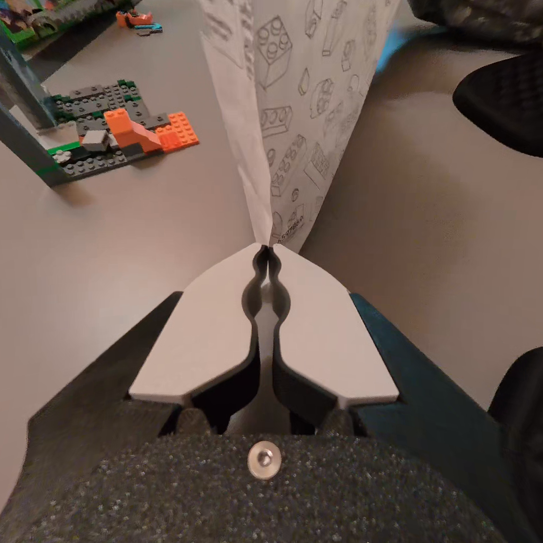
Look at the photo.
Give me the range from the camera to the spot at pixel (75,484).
The spot at pixel (75,484) appears at a camera distance of 1.9 inches.
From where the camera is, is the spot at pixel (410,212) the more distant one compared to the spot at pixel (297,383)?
yep
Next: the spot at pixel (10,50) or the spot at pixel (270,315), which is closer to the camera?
Measured from the camera, the closer of the spot at pixel (10,50) and the spot at pixel (270,315) is the spot at pixel (270,315).
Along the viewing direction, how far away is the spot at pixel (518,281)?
The distance between the camera and the spot at pixel (518,281) comes out to 7.3 inches.
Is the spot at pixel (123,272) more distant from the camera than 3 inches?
yep
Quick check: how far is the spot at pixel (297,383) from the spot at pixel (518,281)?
distance from the spot at pixel (297,383) to the spot at pixel (518,281) is roughly 7.7 inches
